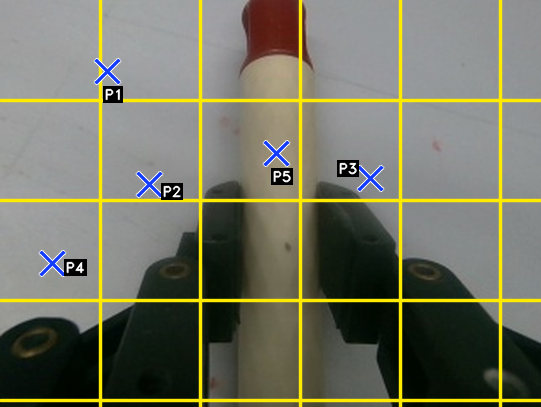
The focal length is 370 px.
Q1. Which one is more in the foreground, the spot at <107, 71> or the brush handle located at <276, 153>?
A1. brush handle located at <276, 153>

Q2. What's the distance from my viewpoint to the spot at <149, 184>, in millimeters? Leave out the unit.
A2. 119

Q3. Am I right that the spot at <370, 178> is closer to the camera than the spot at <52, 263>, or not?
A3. no

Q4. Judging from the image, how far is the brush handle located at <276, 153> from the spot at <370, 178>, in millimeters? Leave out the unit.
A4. 49

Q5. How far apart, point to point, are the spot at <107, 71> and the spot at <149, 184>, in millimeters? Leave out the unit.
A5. 50

